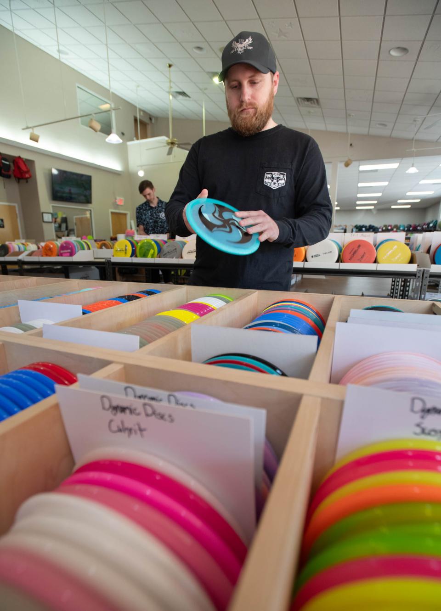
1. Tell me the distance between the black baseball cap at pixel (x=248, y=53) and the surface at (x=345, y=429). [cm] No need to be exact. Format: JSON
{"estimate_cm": 109}
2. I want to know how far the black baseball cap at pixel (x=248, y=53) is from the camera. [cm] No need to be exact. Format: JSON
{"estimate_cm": 116}
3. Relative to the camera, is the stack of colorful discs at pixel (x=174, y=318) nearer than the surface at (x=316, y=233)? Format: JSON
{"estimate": true}
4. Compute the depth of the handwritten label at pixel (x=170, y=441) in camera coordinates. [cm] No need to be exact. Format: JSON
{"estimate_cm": 51}
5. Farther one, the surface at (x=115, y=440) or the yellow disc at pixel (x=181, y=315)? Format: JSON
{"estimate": "yellow disc at pixel (x=181, y=315)"}
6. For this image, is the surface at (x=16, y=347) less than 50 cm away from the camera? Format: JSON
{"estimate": false}
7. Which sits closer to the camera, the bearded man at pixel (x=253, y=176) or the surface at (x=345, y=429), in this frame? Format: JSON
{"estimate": "surface at (x=345, y=429)"}
